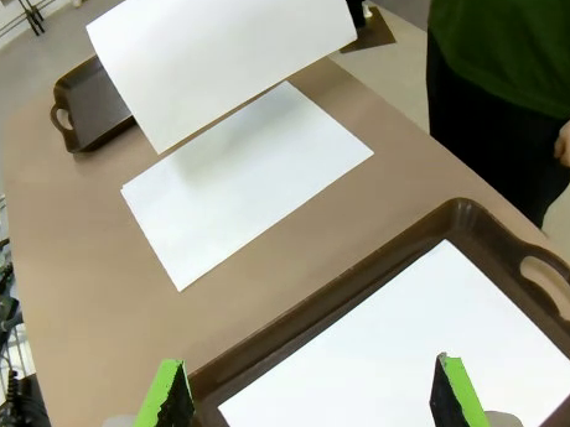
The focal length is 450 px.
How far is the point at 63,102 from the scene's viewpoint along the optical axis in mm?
803

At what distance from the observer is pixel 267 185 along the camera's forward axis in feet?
1.868

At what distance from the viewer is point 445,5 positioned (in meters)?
0.621

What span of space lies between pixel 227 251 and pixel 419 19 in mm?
2111

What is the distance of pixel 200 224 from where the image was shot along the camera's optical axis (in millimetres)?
558

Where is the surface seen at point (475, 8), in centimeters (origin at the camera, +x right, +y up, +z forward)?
(26.3, 29.3, 54.5)

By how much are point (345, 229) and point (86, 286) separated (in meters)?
0.344

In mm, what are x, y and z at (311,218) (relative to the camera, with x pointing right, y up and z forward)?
(31, -6, 524)

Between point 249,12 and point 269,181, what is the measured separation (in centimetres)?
21.2

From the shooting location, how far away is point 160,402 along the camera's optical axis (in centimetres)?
11.0

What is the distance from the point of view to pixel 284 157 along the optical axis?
590mm

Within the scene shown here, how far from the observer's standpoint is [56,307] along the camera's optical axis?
0.540m

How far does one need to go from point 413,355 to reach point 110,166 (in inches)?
20.62

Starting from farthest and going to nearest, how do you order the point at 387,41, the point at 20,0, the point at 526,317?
the point at 20,0
the point at 387,41
the point at 526,317

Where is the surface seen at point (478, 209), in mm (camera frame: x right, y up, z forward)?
(207, 5, 448)

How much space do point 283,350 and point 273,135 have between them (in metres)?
0.309

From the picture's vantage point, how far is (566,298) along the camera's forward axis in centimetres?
38.2

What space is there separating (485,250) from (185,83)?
37.9 centimetres

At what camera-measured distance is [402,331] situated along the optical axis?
0.417m

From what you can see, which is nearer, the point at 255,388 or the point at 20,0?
the point at 255,388

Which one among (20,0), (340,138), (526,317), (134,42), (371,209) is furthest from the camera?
(20,0)

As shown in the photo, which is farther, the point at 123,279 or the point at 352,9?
the point at 352,9

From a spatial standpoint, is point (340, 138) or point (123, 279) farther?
point (340, 138)
